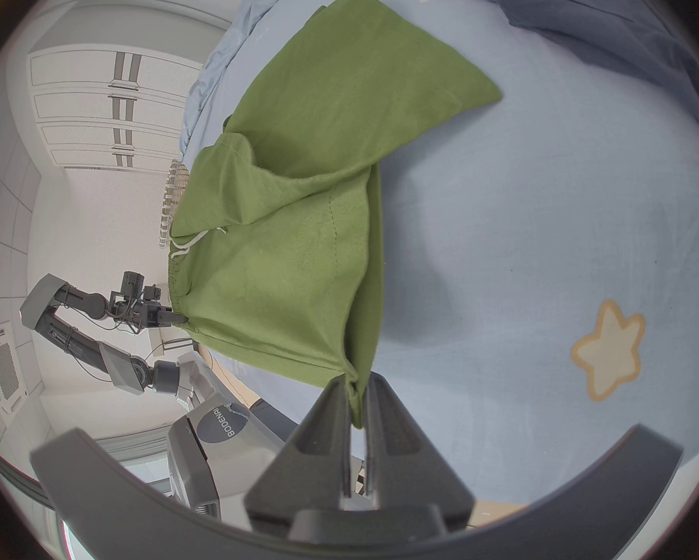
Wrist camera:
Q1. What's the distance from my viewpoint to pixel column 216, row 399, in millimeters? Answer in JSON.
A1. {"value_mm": 256}

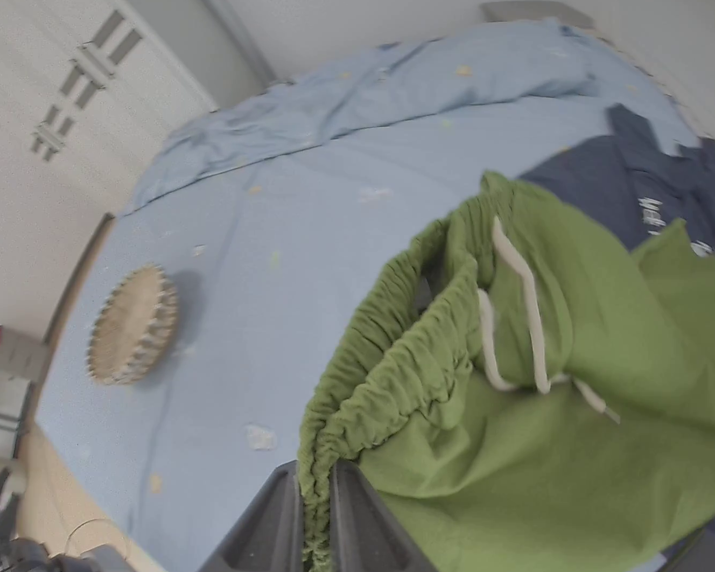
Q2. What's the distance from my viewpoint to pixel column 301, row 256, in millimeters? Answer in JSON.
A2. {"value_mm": 445}

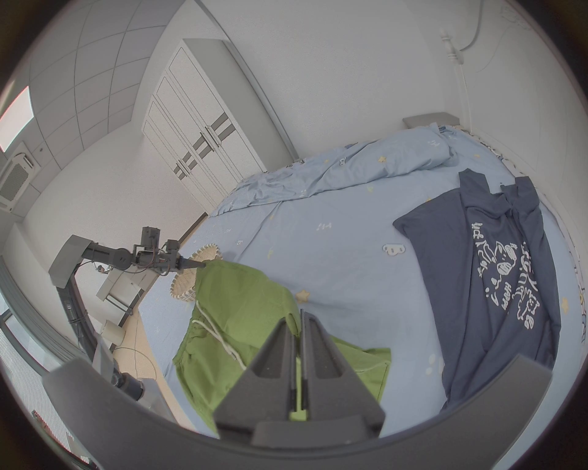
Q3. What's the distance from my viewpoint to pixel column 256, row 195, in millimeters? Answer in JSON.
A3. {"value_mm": 944}

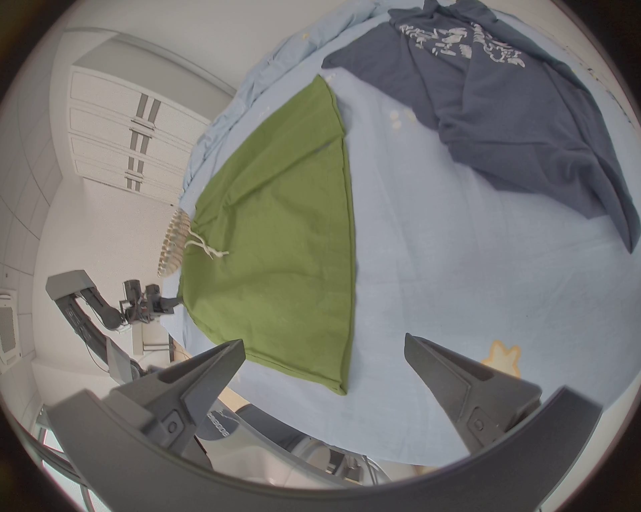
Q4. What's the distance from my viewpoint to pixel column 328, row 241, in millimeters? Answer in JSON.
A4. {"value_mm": 167}

